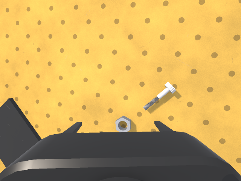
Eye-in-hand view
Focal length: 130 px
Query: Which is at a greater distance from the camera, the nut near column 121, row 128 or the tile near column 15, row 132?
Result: The tile
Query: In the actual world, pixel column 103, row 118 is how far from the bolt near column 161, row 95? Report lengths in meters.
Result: 0.09 m
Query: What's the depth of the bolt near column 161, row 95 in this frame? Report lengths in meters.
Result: 0.16 m
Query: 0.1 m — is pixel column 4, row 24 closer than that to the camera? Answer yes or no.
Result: No
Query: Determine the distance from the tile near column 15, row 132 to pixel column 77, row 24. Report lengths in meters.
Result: 0.20 m
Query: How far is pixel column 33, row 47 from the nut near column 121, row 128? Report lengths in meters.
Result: 0.18 m
